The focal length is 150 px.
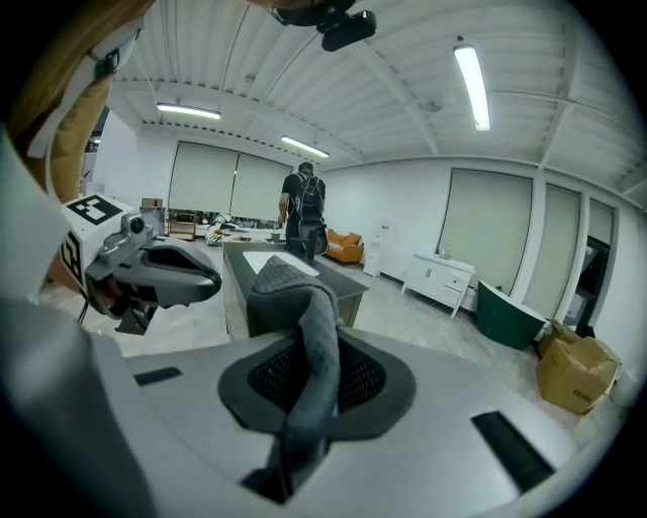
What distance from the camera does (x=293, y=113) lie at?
90.78 inches

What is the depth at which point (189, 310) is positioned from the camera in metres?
1.13

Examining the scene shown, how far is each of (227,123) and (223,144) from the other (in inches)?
27.02

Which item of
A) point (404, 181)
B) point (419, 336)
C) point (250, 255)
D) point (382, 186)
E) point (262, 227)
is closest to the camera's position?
point (250, 255)

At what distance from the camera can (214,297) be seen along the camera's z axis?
1428mm

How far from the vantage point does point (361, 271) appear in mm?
3467

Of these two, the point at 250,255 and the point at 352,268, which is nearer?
the point at 250,255

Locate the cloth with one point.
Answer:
(305, 315)

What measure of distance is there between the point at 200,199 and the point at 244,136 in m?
2.23

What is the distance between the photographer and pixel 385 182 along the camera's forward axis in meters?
3.39

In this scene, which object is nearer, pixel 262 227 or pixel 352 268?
pixel 352 268

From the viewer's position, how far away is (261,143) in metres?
3.87

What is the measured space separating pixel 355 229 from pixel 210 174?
4430 millimetres

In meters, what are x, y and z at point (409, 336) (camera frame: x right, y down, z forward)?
(0.967, 0.895, 1.438)

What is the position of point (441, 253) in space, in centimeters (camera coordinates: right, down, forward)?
(215.9, -3.0, 237.0)

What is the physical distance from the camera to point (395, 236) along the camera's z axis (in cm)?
323.6

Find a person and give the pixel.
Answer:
(304,207)

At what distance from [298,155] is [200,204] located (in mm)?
3424

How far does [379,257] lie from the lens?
3243mm
